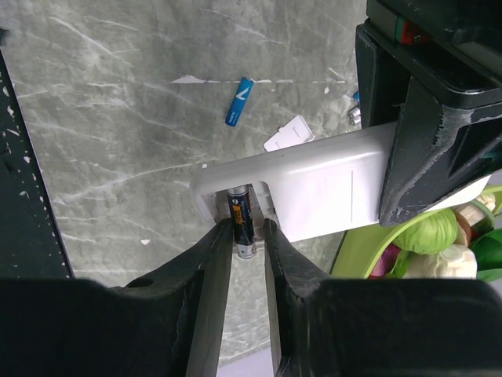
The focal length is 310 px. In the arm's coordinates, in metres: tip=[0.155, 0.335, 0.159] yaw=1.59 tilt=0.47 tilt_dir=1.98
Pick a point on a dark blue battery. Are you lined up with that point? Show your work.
Dark blue battery: at (238, 212)
Where the gripper would land: (245, 225)
Error right in the image ≈ -0.004 m
Error up in the image ≈ 0.013 m
Image right, in the arm's axes = (cos(yaw), sin(yaw)) = (cos(1.59), sin(1.59)) = (-0.019, 1.000)
Image up, in the arm's axes = (-sin(yaw), cos(yaw)) = (-1.000, -0.019)
Move = error right × image right + error up × image up = -0.004 × (-0.019, 1.000) + 0.013 × (-1.000, -0.019) = (-0.013, -0.004) m
Goal = tip + move = (0.155, 0.335) + (-0.013, -0.004) = (0.142, 0.331) m
Distance to move = √((-0.013)² + (-0.004)²) = 0.014 m
Lined up (within 0.02 m)? 0.014 < 0.02, so yes
